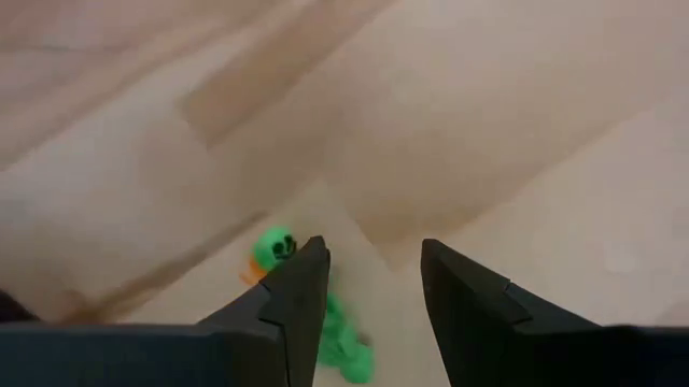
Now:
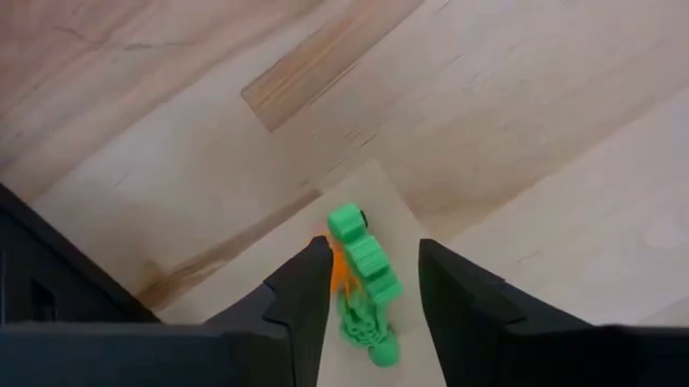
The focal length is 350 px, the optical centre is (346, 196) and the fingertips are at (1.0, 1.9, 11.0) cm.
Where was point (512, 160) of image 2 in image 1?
[473, 178]
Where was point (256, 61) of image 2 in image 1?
[192, 71]
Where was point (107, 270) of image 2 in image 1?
[21, 301]
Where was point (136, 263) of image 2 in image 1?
[55, 293]
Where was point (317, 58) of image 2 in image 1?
[263, 66]
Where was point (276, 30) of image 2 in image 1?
[215, 38]
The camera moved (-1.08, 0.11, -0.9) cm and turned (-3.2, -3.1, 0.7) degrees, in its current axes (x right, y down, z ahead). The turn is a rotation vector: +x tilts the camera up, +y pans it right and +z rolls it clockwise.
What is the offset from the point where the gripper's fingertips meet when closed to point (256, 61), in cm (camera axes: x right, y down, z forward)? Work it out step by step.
Match in image 1: (192, 71)
Lens distortion: small
Without the rotation = (192, 71) rotated by (3.2, 3.1, -0.7) degrees = (209, 53)
Shift in x = 209 - 256 = -47 px
Pixels from centre = 209 - 346 = -137 px
Depth = (focal length * move right - pixels from centre * move ahead) / shift = (350 * (-1.08) - (-137) * (-0.9)) / (-47) = (-378 - 123.3) / (-47) = -501.3 / (-47) = 10.7 cm
Right of the camera = (x - centre x) * depth / focal length = (256 - 346) * 10.7 / 350 = -2.8 cm
Down from the camera = (y - centre y) * depth / focal length = (61 - 196) * 10.7 / 350 = -4.1 cm
Offset = (right, down, depth) - fingertips = (-2.8, -4.1, 10.7) - (1.0, 1.9, 11.0) = (-3.8, -6.0, -0.3) cm
Would closing now pinch that exact spot? no
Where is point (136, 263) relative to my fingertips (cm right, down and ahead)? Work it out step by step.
Match in image 1: (55, 293)
Lens distortion: small
Without the rotation = (55, 293) rotated by (3.2, 3.1, -0.7) degrees = (90, 272)
Shift in x = 90 - 136 = -46 px
Pixels from centre = 90 - 346 = -256 px
Depth = (focal length * move right - pixels from centre * move ahead) / shift = (350 * (-1.08) - (-256) * (-0.9)) / (-46) = (-378 - 230.4) / (-46) = -608.4 / (-46) = 13.2 cm
Right of the camera = (x - centre x) * depth / focal length = (136 - 346) * 13.2 / 350 = -7.9 cm
Down from the camera = (y - centre y) * depth / focal length = (263 - 196) * 13.2 / 350 = 2.5 cm
Offset = (right, down, depth) - fingertips = (-7.9, 2.5, 13.2) - (1.0, 1.9, 11.0) = (-8.9, 0.6, 2.2) cm
Would closing now pinch that exact spot? no
